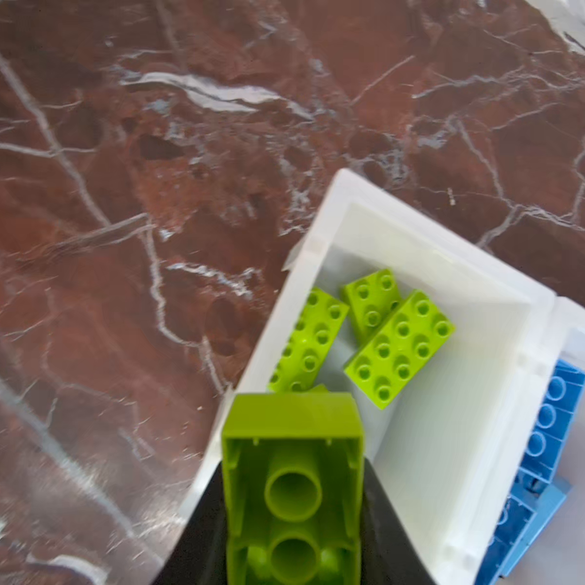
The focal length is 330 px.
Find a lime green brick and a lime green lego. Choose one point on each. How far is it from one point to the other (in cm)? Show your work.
Lime green brick: pixel (323, 313), depth ≈ 20.0 cm
Lime green lego: pixel (291, 437), depth ≈ 7.4 cm
Offset across the image ≈ 2.6 cm
Depth offset = 20.0 − 7.4 = 12.6 cm
Total distance = √(offset across the image² + depth offset²) = √(2.6² + 12.6²) = 12.9 cm
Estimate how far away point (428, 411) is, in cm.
19.3
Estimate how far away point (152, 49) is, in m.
0.210
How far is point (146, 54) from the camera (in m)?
0.209
